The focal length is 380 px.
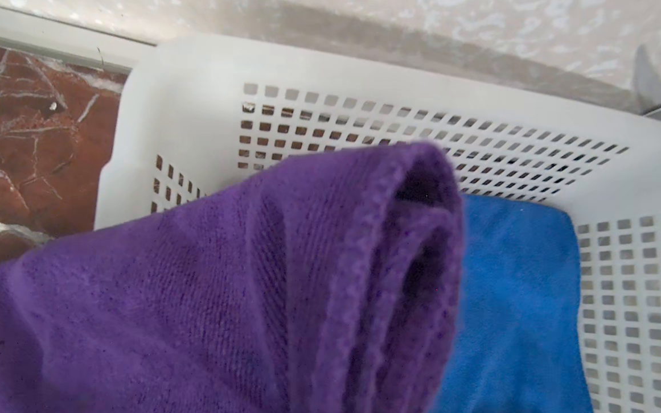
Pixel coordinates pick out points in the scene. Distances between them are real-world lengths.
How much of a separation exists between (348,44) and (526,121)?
0.133 meters

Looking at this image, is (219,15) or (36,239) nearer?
(36,239)

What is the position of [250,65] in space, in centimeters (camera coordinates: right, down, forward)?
(-3.7, -6.0, 18.1)

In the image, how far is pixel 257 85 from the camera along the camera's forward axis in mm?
187

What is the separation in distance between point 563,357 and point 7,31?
17.52 inches

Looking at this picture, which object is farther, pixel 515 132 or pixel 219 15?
pixel 219 15

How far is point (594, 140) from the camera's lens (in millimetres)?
234

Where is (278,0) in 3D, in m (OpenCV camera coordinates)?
(-0.034, -0.121, 0.253)

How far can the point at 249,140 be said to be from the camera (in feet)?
0.741

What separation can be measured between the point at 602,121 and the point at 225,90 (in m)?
0.210

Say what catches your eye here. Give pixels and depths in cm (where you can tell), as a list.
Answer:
- folded blue towel [517,316]: 28.0 cm
- dark purple towel [180,341]

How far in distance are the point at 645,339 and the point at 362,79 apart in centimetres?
24.3

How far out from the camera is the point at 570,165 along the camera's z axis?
0.256 meters

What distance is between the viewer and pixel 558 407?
10.74 inches

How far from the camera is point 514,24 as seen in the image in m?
0.251

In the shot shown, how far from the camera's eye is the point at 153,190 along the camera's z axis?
0.179 meters

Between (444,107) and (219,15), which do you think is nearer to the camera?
(444,107)

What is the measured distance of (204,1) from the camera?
0.259 meters
